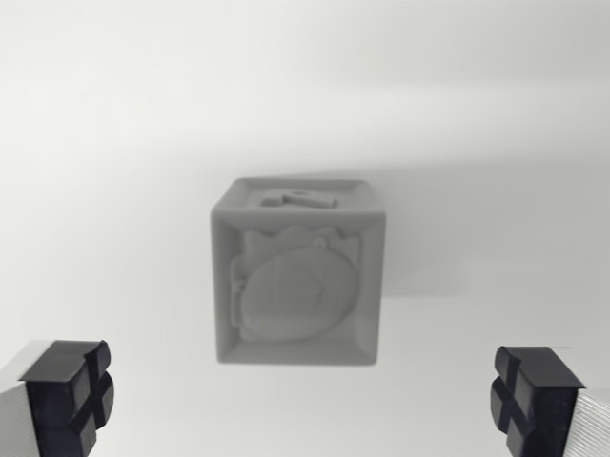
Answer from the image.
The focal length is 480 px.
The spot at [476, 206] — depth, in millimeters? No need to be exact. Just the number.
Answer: 198
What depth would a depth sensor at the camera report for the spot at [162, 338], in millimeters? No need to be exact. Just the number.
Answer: 216
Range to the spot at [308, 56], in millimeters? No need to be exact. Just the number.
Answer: 181
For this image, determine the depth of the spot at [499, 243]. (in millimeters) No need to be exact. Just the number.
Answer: 202
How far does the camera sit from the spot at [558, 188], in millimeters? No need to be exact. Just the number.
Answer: 196
